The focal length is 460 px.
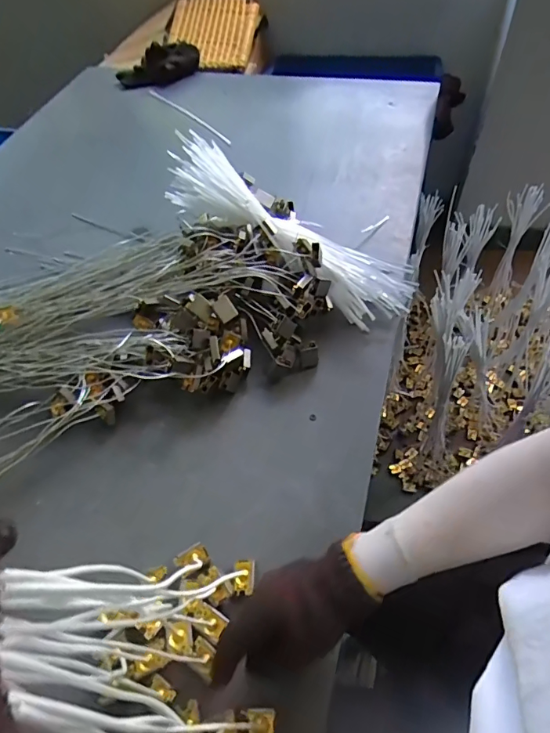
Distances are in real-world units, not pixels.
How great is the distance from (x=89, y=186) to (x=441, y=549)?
143.3 cm

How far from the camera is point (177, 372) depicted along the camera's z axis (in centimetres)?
61.8

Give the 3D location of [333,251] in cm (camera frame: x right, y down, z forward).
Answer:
(8.7, -17.1, 67.9)

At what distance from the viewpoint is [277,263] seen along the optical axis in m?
0.694

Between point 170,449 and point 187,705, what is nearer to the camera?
point 187,705

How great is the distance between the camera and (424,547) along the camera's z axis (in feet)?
1.319

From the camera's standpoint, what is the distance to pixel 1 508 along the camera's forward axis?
0.631 meters

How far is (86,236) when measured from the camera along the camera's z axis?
0.922 metres

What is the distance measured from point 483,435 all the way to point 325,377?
87.5 centimetres

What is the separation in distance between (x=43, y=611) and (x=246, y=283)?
461mm

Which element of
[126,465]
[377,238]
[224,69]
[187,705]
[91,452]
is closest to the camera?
[187,705]

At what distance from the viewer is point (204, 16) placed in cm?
139.4

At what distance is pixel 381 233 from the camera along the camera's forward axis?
84.3 centimetres

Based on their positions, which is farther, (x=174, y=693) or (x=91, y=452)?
(x=91, y=452)

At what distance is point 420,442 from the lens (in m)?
1.373

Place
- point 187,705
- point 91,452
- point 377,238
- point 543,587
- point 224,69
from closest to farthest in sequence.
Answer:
1. point 543,587
2. point 187,705
3. point 91,452
4. point 377,238
5. point 224,69

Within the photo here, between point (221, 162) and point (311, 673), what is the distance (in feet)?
2.319

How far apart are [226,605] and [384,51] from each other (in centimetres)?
201.8

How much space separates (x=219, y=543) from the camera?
0.615m

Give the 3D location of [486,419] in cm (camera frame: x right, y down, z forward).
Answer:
(62.9, 15.7, 134.8)

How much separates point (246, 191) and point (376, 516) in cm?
91.7

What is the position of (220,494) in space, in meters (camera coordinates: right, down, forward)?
(-0.074, 0.175, 0.630)

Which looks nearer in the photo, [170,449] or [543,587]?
[543,587]
